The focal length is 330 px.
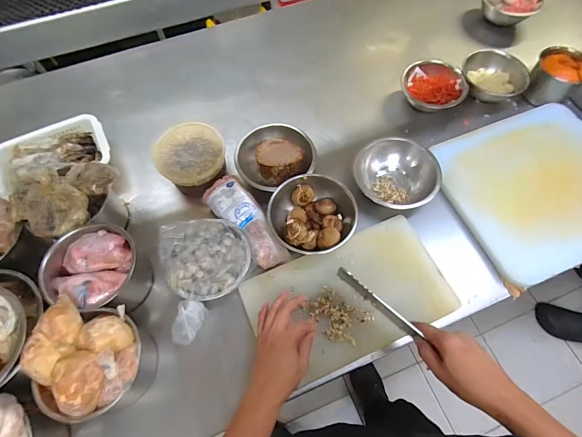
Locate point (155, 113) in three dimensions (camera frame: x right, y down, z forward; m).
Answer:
(-0.352, -0.273, 0.868)

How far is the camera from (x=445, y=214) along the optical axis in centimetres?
71.8

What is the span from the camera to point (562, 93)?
79.8 cm

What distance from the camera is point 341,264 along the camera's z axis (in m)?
0.65

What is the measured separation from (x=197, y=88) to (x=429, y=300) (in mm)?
760

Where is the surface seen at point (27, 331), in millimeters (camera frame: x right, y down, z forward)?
(-385, 165, 486)

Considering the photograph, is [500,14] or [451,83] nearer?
[451,83]

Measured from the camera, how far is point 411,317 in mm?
606

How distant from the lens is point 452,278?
708 millimetres

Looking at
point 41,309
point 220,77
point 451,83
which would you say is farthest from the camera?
point 220,77

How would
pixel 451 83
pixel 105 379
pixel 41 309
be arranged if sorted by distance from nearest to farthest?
pixel 105 379, pixel 41 309, pixel 451 83

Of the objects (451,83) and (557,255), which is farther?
(451,83)

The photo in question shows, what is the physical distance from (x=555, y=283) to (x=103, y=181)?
178.0cm

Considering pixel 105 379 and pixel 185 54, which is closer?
pixel 105 379

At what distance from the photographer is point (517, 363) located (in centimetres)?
138.8

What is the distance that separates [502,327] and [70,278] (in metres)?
1.56

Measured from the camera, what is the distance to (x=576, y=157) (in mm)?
735

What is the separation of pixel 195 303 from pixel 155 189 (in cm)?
32.6

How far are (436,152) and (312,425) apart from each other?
1091mm

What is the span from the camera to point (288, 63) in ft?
2.85

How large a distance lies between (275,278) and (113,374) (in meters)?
0.30

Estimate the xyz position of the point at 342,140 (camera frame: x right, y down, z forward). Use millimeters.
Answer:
(123, -187, 799)

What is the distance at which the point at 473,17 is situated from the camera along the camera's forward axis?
97.3cm
